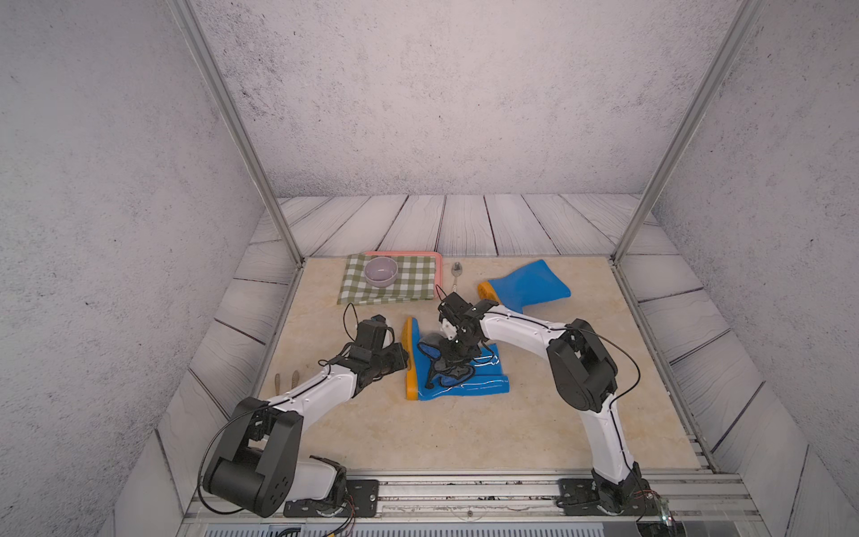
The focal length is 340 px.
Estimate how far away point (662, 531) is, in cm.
71.4
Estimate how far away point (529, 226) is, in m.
1.18
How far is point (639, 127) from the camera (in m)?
0.92
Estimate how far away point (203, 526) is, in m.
0.72
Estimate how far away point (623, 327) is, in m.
1.04
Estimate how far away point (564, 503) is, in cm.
73.2
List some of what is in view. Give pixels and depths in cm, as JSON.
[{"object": "purple bowl", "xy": [381, 271], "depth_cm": 113.9}, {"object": "green checkered cloth", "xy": [415, 280], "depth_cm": 116.0}]
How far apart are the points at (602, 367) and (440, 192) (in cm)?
71.8
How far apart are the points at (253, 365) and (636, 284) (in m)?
1.27
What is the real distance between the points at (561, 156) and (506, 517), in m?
0.93
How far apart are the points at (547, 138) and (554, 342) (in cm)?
63.6
